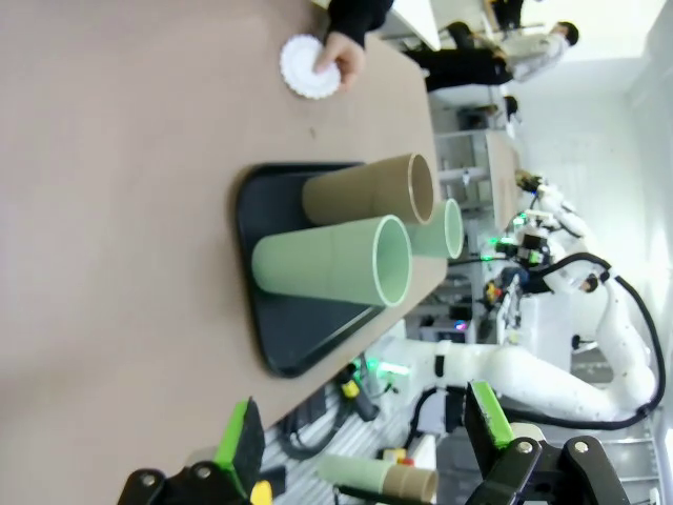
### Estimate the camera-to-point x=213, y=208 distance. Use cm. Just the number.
38.5

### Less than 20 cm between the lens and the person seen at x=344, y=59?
nope

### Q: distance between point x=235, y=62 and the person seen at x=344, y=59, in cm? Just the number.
20.8

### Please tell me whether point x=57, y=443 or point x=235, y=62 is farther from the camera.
point x=235, y=62

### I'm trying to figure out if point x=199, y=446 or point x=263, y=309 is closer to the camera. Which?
point x=199, y=446

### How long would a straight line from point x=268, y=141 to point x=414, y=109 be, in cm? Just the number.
56.0

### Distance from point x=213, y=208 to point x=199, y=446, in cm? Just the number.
24.9

